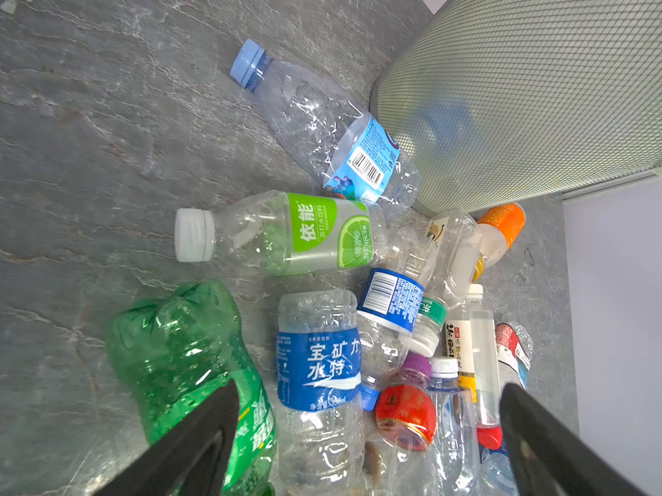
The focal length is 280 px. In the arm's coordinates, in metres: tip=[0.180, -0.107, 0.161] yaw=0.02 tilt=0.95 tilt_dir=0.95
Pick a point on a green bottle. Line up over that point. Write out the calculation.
Green bottle: pixel (176, 346)
Where the gripper would land: (250, 366)
Error right in the picture ≈ -0.042 m
Error up in the picture ≈ 0.015 m
Picture right, in the arm's axes = (cos(yaw), sin(yaw)) = (cos(0.02), sin(0.02)) = (1.000, 0.020)
Picture up, in the arm's axes = (-sin(yaw), cos(yaw)) = (-0.020, 1.000)
Move = error right × picture right + error up × picture up = -0.042 × (1.000, 0.020) + 0.015 × (-0.020, 1.000) = (-0.042, 0.014) m
Target = tip + move = (0.180, -0.107) + (-0.042, 0.014) = (0.138, -0.093) m
Distance to move = √((-0.042)² + 0.014²) = 0.044 m
Lined up already (within 0.02 m)? 0.044 ≥ 0.02, so no
